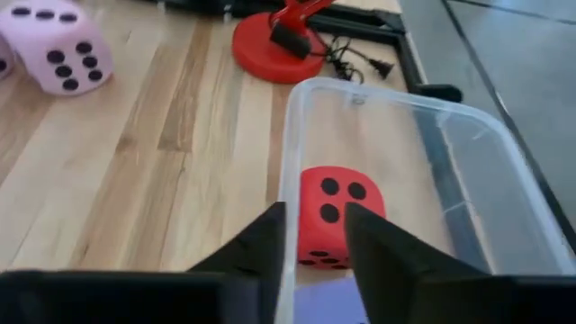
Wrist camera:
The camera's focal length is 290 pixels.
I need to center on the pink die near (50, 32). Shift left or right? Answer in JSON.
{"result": "left"}
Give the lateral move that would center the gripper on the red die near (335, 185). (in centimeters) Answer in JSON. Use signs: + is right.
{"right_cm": 3.0}
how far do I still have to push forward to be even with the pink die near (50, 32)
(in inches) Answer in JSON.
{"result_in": 9.2}
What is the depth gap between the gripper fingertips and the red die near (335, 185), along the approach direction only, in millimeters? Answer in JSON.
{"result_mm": 140}
